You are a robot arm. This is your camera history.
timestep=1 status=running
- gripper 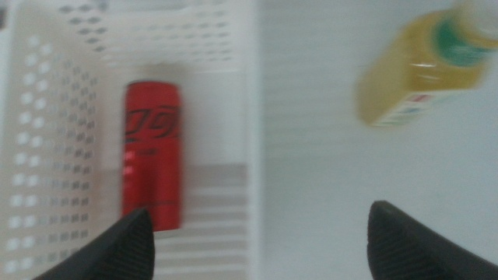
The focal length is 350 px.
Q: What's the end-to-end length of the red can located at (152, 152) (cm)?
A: 11.8 cm
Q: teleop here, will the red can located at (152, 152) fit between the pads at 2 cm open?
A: no
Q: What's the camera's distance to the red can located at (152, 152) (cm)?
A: 29.9 cm
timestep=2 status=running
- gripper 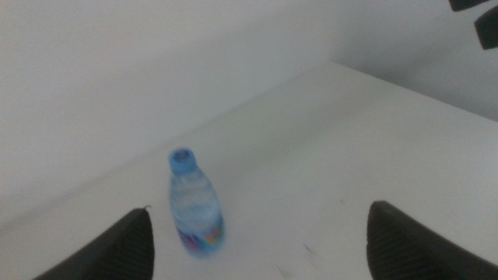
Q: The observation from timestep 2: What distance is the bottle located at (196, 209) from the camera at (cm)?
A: 43.7 cm
